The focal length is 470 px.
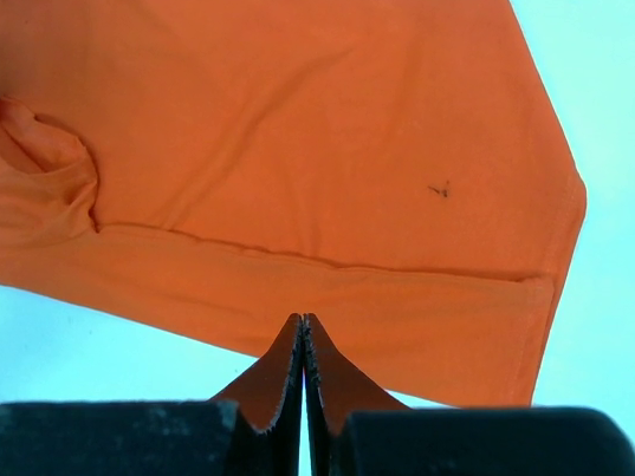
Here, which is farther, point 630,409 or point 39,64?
point 39,64

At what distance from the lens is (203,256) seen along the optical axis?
38.9 centimetres

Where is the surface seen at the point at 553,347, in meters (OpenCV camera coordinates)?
(0.171, 0.080, 0.335)

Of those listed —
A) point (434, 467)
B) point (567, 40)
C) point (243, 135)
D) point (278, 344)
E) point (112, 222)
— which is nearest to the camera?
point (434, 467)

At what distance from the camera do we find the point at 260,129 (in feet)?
1.222

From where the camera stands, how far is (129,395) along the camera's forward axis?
41.5 centimetres

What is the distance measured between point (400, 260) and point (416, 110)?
112 mm

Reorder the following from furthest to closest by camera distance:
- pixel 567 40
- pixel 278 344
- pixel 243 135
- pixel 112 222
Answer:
1. pixel 112 222
2. pixel 243 135
3. pixel 567 40
4. pixel 278 344

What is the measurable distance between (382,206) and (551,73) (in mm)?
147

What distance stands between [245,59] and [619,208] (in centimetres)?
29.5

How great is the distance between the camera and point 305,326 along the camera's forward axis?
0.132 metres

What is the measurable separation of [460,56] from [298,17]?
0.125 m

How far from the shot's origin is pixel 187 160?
0.387 metres

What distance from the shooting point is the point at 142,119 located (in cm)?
39.4

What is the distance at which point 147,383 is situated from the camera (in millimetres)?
410

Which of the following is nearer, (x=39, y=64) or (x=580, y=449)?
(x=580, y=449)

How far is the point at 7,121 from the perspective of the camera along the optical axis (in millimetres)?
418

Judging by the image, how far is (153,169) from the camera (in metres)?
0.395

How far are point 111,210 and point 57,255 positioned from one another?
0.072m

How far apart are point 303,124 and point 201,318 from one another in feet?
0.598

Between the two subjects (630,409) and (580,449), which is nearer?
(580,449)

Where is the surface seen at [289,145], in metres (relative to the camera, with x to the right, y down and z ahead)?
(-0.022, -0.072, 0.368)

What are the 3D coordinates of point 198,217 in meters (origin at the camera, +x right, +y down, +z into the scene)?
(-0.101, -0.017, 0.390)
